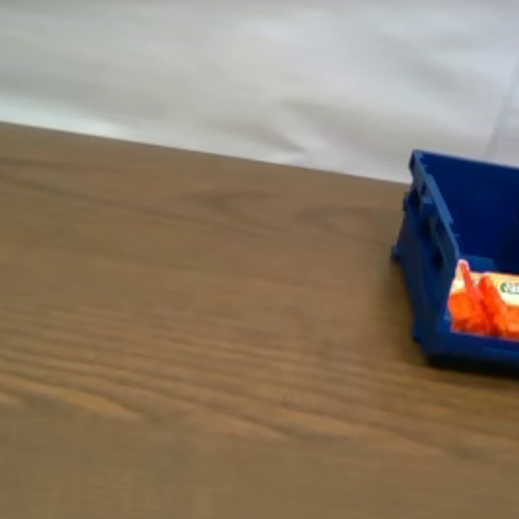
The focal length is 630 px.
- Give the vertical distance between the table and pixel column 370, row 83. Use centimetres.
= 9.3
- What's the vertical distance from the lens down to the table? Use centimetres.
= 24.5
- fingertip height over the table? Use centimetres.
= 16.3
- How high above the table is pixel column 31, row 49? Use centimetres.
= 7.2
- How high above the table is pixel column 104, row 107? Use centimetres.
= 2.9
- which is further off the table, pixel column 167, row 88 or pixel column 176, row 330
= pixel column 167, row 88
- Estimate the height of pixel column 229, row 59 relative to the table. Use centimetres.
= 9.3
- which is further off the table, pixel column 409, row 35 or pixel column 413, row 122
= pixel column 409, row 35
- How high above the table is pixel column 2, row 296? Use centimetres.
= 0.0
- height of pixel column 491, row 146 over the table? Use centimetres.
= 5.5
